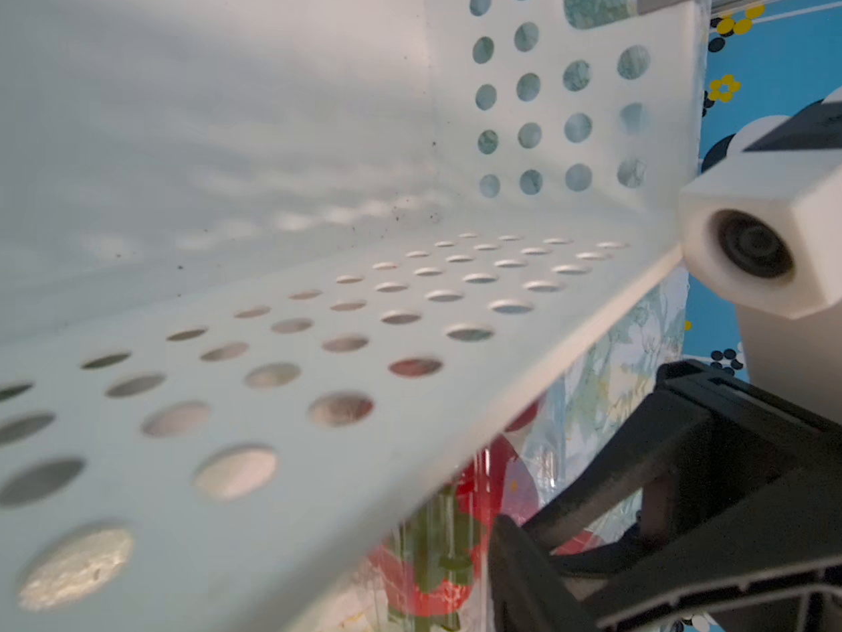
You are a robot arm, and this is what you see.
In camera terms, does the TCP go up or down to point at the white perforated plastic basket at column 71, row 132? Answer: up
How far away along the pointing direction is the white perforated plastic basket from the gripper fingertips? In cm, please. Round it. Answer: 3
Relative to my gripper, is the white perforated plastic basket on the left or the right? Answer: left
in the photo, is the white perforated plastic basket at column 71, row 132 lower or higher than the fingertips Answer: higher
